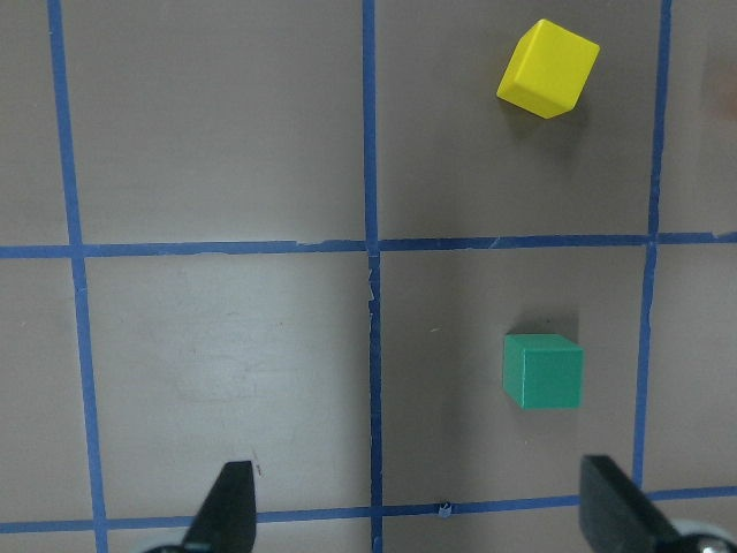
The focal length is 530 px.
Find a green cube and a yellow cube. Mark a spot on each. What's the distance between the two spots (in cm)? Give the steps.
Green cube: pixel (544, 363), depth ≈ 41.8 cm
Yellow cube: pixel (551, 63), depth ≈ 38.7 cm
Gap in the image plane ≈ 22.2 cm
Depth gap = 41.8 − 38.7 = 3.1 cm
Straight-line distance = √(gap in the image plane² + depth gap²) = √(22.2² + 3.1²) = 22.4 cm
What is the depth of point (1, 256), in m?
0.43
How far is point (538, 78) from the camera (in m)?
0.39
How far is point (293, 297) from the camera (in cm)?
44.7
